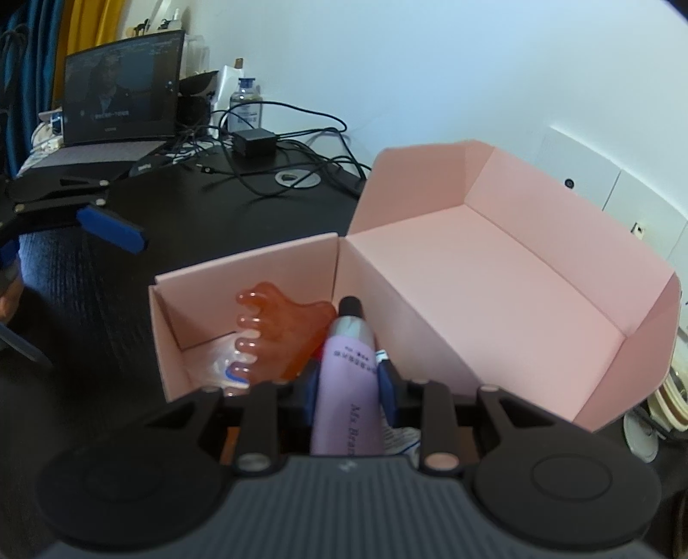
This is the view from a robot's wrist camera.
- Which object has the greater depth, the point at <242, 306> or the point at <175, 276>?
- the point at <242, 306>
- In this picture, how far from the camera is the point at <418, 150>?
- 18.1 centimeters
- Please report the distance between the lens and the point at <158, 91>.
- 46.8 centimeters
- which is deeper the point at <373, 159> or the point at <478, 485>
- the point at <373, 159>
